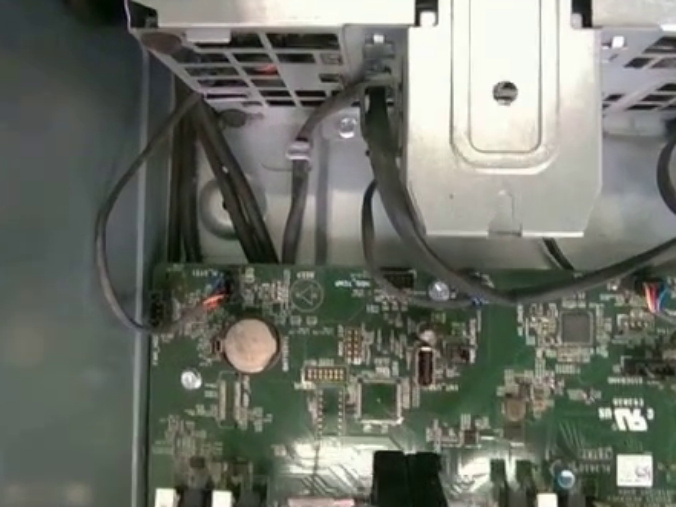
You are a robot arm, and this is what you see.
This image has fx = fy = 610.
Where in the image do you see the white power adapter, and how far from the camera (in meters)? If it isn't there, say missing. missing
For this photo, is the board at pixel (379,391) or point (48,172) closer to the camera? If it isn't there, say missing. From the camera's viewpoint, the closer of the board at pixel (379,391) and point (48,172) is point (48,172).
